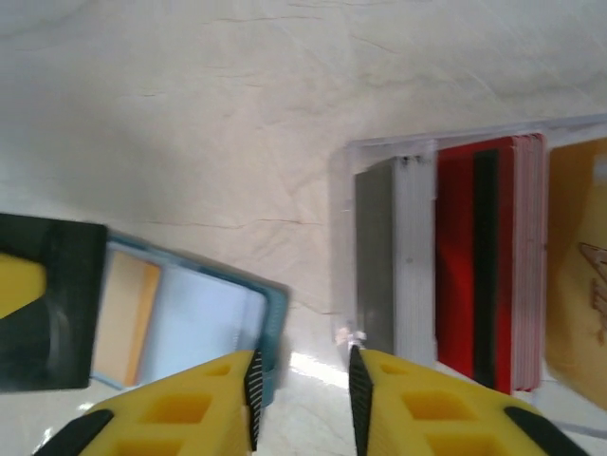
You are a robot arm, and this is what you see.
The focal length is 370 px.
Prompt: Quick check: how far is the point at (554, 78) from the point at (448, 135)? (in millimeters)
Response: 50 millimeters.

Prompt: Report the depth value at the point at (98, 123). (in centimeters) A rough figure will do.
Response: 25 centimeters.

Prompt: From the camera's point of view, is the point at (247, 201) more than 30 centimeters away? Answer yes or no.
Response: No.

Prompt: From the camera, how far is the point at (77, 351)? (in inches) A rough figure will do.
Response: 7 inches.

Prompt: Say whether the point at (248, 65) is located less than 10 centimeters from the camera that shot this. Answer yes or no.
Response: No.

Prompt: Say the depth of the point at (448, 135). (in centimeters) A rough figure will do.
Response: 18 centimeters.

